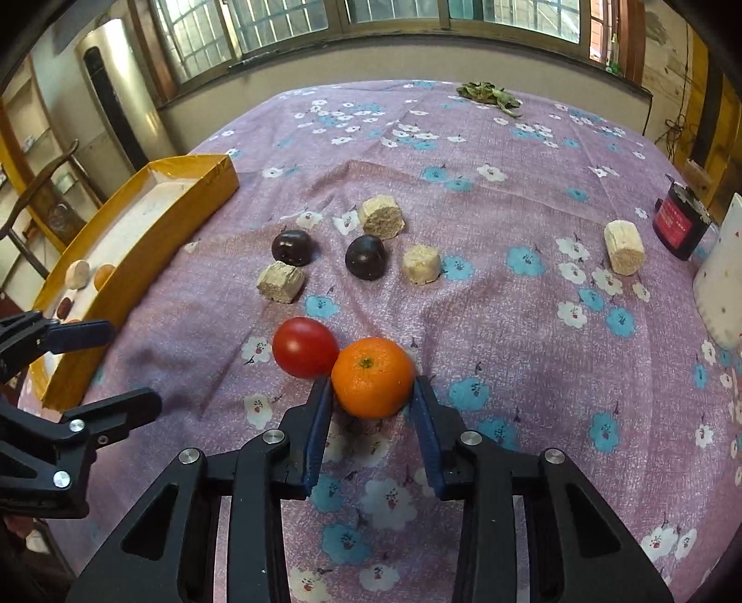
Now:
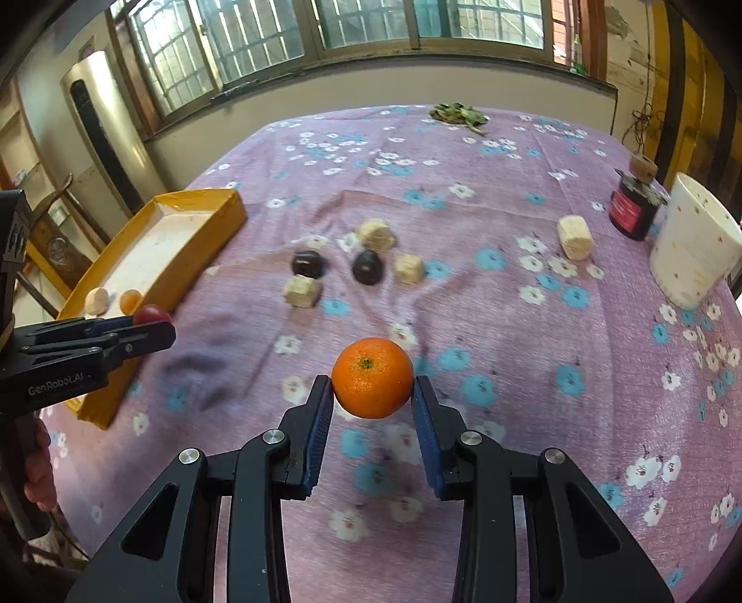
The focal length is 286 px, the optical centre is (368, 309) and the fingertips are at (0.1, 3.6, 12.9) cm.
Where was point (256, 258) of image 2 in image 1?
[237, 235]
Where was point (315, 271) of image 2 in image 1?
[301, 256]
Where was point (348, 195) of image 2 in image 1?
[354, 166]
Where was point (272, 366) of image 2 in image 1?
[236, 376]
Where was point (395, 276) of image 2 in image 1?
[401, 272]
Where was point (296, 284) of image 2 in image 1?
[272, 273]
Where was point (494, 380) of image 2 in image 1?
[515, 429]
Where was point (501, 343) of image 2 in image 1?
[529, 377]
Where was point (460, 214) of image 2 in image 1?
[489, 201]
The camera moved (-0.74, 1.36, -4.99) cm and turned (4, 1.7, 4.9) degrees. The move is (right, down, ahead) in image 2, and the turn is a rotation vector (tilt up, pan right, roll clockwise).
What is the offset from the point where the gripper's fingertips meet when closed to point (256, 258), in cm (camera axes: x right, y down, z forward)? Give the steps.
In image 1: (237, 235)
Lens distortion: too large to triangulate
Depth by eye ≈ 25.6 cm
Right of the camera ≈ -10.8 cm
Down from the camera ≈ -4.9 cm
From the fingertips = (right, down, depth) − fingertips = (-10.8, -4.9, 25.6) − (0.1, 3.6, 12.9) = (-10.9, -8.5, 12.7) cm
Is that point where the fingertips would close? no
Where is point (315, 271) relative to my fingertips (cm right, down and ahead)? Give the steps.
In image 1: (301, 256)
Lens distortion: small
With the camera's turn undone = (301, 256) rotated by (-4, -1.7, -4.9) degrees = (289, 282)
Parallax in x = 289 − 315 = -26 px
Pixels from centre = 289 − 368 = -79 px
Depth = (focal length × move right − pixels from centre × move ahead) / parallax = (286 × (-0.74) − (-79) × (-4.99)) / (-26) = (-211.64 − 394.21) / (-26) = -605.85 / (-26) = 23.3 cm
Right of the camera ≈ -4.5 cm
Down from the camera ≈ -3.2 cm
From the fingertips = (right, down, depth) − fingertips = (-4.5, -3.2, 23.3) − (0.1, 3.6, 12.9) = (-4.6, -6.8, 10.4) cm
Is that point where the fingertips would close? no
